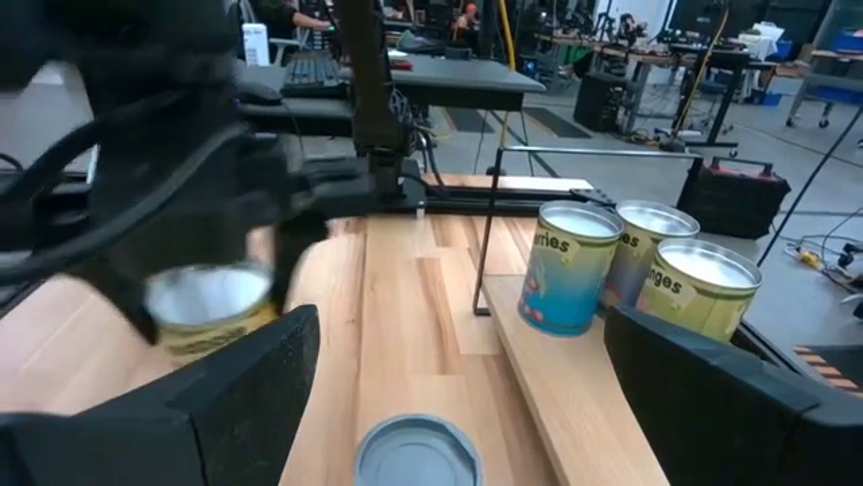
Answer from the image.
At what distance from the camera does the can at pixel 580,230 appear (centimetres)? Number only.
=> 34.1
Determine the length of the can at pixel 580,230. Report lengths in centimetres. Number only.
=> 11.3
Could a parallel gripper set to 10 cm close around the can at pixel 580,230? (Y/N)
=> Y
